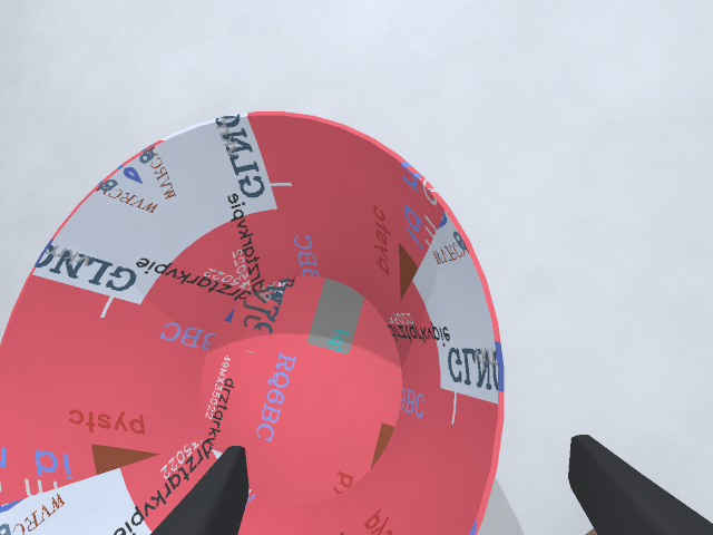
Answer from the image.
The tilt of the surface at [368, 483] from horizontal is 55°.
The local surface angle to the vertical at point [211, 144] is 26°.
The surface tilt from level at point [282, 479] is 0°.
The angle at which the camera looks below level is 65°.
